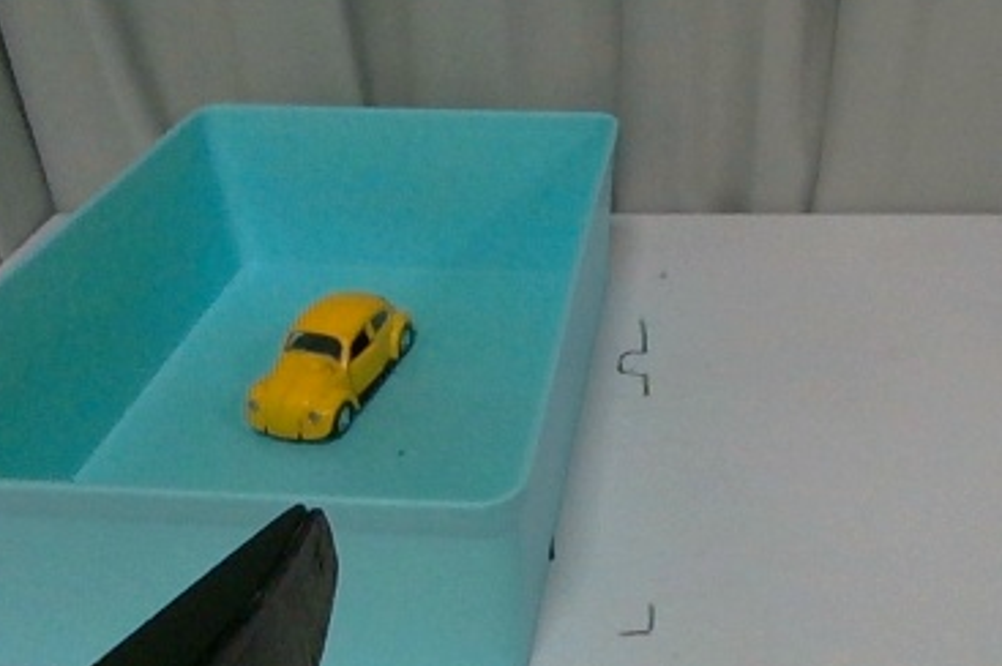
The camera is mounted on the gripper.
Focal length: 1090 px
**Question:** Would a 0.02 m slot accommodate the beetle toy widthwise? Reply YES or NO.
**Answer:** NO

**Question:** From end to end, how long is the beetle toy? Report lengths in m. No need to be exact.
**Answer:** ~0.08 m

